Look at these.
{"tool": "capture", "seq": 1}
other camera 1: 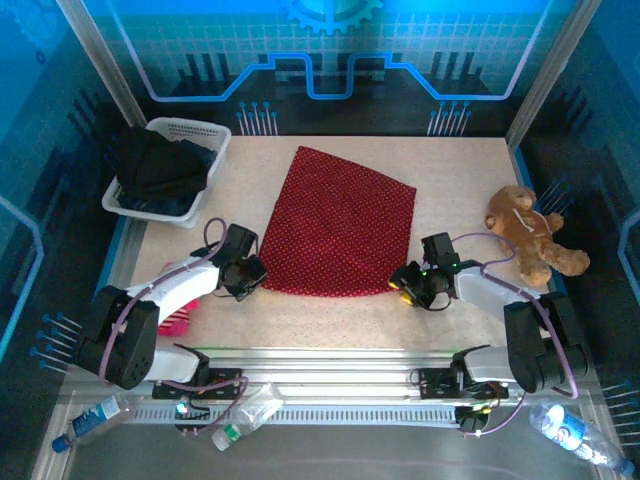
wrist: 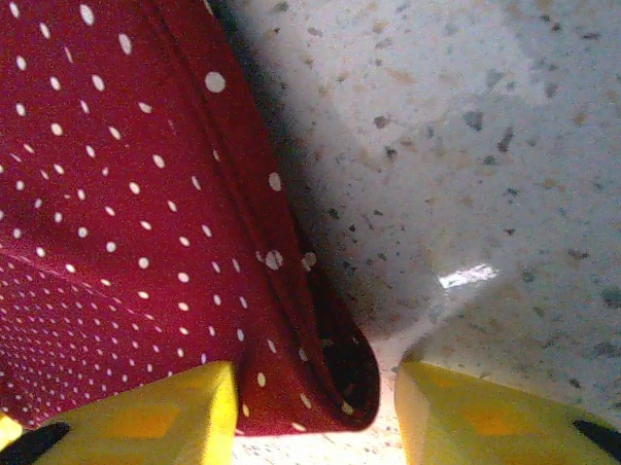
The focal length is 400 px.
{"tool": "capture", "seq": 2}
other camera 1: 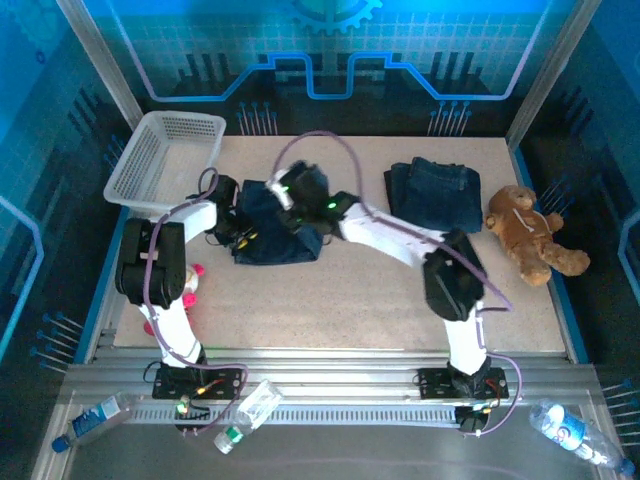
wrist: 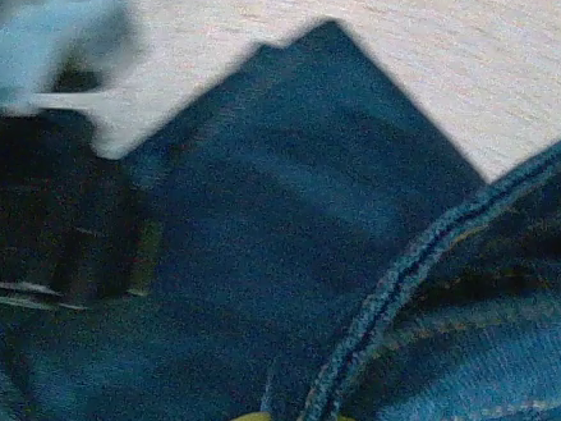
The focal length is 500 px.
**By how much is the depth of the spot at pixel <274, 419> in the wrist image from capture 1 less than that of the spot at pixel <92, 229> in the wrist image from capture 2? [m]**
0.086 m.

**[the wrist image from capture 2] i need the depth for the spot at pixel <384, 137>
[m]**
0.305 m.

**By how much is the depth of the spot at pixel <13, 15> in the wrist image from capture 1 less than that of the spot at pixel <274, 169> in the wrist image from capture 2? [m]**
0.202 m.

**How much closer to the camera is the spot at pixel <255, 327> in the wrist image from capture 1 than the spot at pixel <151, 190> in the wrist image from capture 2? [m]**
0.187 m.

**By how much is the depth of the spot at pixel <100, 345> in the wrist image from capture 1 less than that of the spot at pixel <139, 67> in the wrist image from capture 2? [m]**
0.159 m.

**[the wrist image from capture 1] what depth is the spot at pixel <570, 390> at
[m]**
0.069 m.

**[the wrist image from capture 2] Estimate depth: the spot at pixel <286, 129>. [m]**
0.301 m.

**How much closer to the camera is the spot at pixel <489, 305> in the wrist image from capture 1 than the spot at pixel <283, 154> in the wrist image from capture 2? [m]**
0.223 m.

